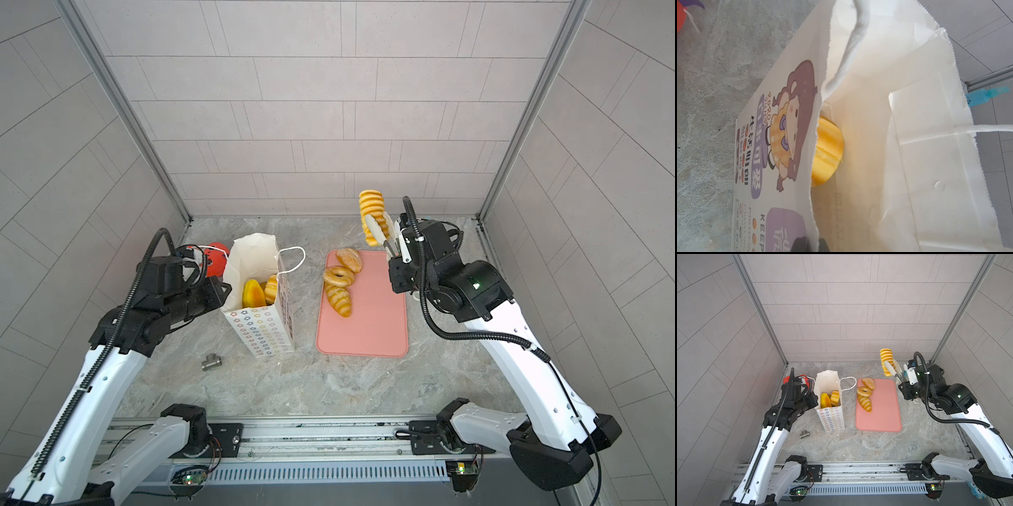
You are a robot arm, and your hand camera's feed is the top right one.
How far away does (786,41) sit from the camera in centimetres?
40.6

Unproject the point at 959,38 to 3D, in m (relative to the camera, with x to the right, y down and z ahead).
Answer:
(0.348, -0.256, 0.722)

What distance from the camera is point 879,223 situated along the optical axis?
22.5 centimetres

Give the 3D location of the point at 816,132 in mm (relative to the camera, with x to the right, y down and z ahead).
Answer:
(-14, 3, 91)

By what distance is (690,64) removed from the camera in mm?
282

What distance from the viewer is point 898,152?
22.5 centimetres

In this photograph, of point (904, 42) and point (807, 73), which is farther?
point (904, 42)

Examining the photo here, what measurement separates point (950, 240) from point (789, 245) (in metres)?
0.142

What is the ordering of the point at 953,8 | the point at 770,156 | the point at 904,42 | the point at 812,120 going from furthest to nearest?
the point at 953,8
the point at 904,42
the point at 770,156
the point at 812,120

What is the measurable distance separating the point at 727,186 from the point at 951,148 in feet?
0.934

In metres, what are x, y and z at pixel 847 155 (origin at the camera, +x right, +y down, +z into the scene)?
(0.001, 0.037, 0.277)

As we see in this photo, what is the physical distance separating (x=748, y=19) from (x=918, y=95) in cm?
32.9

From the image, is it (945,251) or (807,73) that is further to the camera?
(945,251)

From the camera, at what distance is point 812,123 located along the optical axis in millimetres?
95

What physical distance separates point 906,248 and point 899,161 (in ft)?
0.245

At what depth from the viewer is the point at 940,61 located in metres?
0.209

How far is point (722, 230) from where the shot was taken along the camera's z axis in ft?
0.874

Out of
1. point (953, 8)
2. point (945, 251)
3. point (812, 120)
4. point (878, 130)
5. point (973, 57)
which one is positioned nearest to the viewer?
point (812, 120)

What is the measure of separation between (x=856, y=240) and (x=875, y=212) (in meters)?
0.039

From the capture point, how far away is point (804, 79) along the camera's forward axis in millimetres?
112

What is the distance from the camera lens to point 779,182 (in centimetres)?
12.2

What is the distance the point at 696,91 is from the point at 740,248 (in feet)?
0.716

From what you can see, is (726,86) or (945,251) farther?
(726,86)
